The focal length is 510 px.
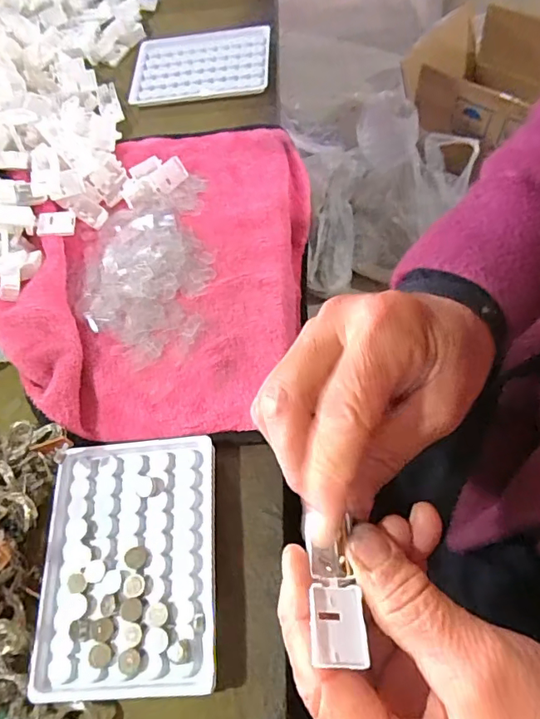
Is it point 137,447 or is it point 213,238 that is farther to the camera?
point 213,238

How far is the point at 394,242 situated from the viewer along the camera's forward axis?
110.0 centimetres

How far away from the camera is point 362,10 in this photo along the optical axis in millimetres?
1747

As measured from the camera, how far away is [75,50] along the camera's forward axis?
0.489 m

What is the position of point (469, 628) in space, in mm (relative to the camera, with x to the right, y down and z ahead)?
(67, 91, 172)

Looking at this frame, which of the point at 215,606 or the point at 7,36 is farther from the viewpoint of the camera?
the point at 7,36

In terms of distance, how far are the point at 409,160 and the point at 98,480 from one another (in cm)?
98.4

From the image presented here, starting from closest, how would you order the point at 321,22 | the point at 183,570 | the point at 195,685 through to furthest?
1. the point at 195,685
2. the point at 183,570
3. the point at 321,22

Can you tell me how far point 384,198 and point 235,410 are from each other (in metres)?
0.965

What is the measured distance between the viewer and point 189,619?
0.263m

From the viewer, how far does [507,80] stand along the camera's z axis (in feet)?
4.013

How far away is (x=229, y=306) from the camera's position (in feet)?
1.192

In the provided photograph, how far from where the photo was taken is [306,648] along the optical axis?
179 millimetres

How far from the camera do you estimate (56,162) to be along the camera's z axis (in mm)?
405

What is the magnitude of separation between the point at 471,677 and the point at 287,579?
0.223 feet

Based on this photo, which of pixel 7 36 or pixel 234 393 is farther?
pixel 7 36

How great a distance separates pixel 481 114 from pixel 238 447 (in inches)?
41.60

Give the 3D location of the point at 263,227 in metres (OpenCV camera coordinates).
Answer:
(-0.005, -0.101, 0.392)

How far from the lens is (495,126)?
107.3 cm

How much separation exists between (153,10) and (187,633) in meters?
0.581

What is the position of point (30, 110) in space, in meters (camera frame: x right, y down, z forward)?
(-0.192, -0.200, 0.412)

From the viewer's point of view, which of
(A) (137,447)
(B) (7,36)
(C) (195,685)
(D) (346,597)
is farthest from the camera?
(B) (7,36)

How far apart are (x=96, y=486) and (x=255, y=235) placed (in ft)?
0.692
